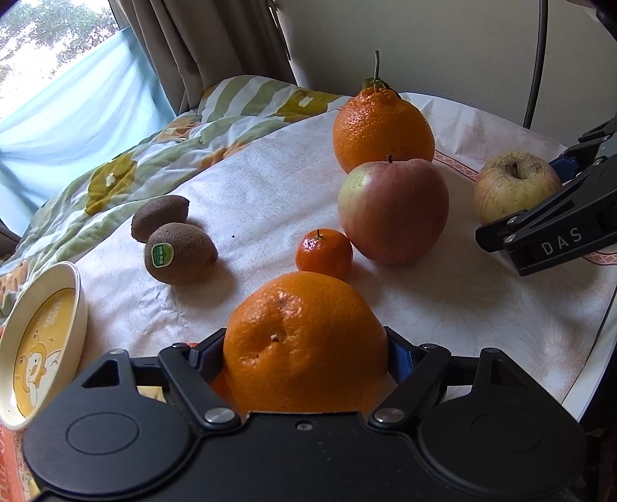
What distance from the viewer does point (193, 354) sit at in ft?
0.335

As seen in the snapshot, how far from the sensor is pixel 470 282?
0.557ft

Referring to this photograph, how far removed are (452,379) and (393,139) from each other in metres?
0.172

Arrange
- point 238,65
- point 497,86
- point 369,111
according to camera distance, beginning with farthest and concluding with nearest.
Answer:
1. point 238,65
2. point 497,86
3. point 369,111

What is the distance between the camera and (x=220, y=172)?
325 mm

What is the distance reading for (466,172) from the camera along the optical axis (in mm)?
237

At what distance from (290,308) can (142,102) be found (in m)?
1.543

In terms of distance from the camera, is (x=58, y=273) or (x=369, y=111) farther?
(x=58, y=273)

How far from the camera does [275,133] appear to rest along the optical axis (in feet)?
1.187

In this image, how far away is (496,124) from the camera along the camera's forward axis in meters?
0.198

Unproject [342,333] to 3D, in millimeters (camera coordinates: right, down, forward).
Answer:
(14, 24, 105)

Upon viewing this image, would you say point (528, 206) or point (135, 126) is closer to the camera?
point (528, 206)

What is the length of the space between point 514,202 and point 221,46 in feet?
4.270

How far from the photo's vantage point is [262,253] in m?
0.225

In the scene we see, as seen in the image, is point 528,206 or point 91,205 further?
point 91,205

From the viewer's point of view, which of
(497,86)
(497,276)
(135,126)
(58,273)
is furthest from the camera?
(135,126)

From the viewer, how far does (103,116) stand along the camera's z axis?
102.4 centimetres

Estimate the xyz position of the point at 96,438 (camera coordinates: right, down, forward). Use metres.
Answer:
(-0.046, 0.038, 0.043)

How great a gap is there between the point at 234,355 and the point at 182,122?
120.1cm

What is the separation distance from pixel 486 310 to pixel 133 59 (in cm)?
160.5

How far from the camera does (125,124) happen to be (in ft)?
3.667

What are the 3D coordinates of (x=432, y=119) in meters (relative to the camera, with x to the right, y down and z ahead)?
(0.145, -0.168, 0.273)

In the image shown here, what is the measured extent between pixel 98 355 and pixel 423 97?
0.439m
